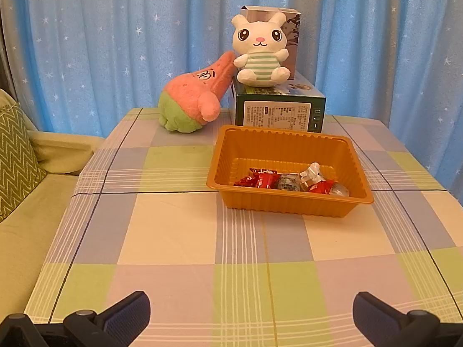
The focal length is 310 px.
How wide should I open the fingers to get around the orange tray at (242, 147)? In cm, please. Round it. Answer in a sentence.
That'd be about 27 centimetres.
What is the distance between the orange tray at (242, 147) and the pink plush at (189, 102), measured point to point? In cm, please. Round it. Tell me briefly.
Just about 18 centimetres.
